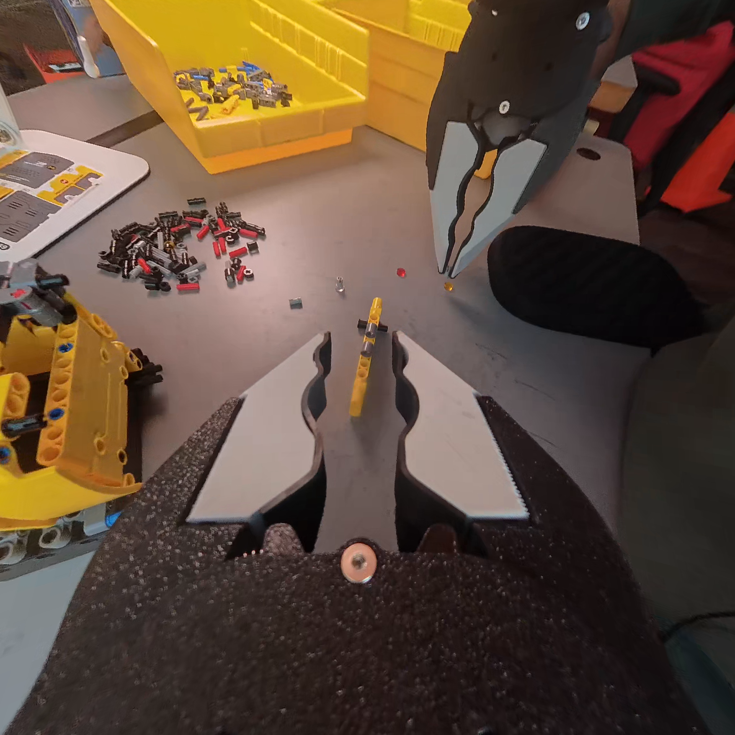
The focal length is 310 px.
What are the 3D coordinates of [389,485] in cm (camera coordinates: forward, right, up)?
(18.5, 1.3, -7.1)

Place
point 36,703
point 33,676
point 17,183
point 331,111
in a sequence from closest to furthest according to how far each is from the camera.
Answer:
point 36,703 < point 33,676 < point 17,183 < point 331,111

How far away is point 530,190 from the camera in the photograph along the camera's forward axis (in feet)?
0.672

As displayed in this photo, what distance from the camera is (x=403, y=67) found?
1.161ft

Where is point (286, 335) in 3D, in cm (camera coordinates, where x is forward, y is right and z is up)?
(23.5, -6.2, 2.4)

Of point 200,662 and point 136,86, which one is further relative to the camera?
point 136,86

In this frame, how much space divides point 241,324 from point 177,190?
0.633 ft

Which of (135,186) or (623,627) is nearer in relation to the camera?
(623,627)

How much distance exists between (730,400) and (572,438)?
79 mm

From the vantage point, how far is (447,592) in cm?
4.9

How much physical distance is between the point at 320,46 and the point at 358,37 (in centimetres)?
7.2

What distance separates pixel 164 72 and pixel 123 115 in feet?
0.650

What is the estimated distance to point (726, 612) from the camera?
13.2cm

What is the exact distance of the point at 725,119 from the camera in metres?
1.484

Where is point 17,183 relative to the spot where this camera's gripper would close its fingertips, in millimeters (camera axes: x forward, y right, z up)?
(121, -311, 149)

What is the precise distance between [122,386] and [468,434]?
0.175m

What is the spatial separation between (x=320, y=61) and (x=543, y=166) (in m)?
0.359

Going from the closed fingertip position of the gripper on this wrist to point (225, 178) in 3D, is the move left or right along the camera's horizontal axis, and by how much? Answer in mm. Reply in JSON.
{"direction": "left", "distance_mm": 153}

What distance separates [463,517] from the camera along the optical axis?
6.3 centimetres

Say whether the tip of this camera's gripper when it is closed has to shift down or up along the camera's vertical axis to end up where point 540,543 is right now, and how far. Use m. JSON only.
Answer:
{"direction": "down", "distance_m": 0.048}

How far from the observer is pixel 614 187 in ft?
1.348

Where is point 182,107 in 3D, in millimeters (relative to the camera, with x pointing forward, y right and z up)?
(271, -163, 229)

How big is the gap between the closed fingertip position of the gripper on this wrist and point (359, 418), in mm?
72

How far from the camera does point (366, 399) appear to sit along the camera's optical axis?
21.4 cm

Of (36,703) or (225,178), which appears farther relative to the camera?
(225,178)

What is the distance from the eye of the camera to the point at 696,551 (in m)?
0.149

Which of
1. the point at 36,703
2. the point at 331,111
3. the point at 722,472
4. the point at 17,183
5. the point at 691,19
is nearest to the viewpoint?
the point at 36,703
